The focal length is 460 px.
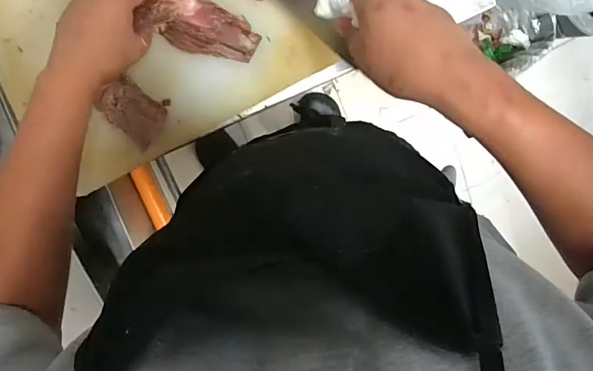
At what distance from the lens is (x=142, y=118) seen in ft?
1.453

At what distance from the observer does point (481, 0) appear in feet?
1.585

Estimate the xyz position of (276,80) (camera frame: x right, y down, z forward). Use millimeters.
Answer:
(-20, -107, 460)

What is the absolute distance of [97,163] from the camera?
0.462 m

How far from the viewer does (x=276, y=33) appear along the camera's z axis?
44.3cm

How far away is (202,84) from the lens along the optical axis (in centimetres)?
44.9

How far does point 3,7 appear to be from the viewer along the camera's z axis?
407 mm

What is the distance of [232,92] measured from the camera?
0.454 meters

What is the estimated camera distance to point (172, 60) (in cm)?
44.3

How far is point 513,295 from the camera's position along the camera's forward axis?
0.212 metres
